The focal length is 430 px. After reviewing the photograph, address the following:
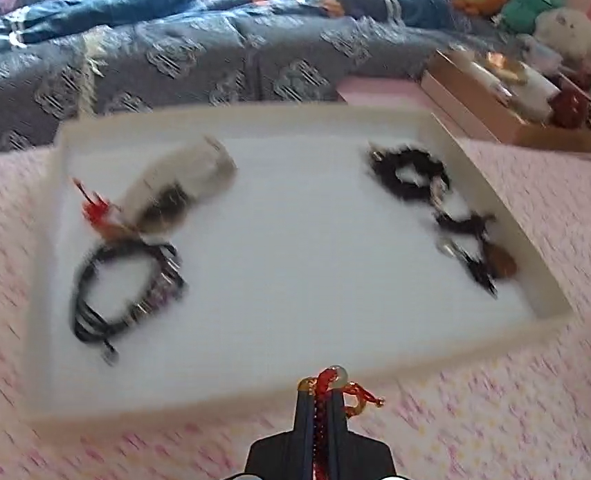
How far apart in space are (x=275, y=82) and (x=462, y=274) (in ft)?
1.510

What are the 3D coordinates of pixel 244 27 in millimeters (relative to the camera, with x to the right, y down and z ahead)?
(-86, -356, 647)

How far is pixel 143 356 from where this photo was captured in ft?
0.701

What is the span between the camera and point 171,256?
0.244m

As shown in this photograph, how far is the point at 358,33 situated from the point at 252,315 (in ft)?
1.979

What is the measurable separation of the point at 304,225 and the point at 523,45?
38.14 inches

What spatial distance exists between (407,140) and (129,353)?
1.027 feet

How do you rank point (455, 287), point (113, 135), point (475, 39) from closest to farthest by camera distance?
point (455, 287) → point (113, 135) → point (475, 39)

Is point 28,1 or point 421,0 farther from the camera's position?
point 28,1

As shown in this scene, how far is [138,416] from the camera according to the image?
16.5 centimetres

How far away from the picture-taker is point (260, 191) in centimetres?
31.5

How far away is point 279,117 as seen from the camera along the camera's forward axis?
1.156 feet

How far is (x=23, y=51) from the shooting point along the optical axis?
54.8cm

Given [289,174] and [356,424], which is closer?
[356,424]

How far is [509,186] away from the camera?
386mm

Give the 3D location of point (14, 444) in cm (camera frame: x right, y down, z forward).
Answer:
(-14.7, 9.8, 16.7)

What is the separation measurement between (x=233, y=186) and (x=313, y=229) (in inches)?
2.71

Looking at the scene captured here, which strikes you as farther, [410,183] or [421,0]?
[421,0]

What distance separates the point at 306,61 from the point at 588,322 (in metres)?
0.537

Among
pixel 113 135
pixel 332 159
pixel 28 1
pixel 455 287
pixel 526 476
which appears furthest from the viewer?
pixel 28 1

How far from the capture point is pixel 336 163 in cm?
35.3

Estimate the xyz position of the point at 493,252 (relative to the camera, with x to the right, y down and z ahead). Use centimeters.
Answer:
(15.0, 0.6, 30.1)

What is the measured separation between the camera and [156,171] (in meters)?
0.264
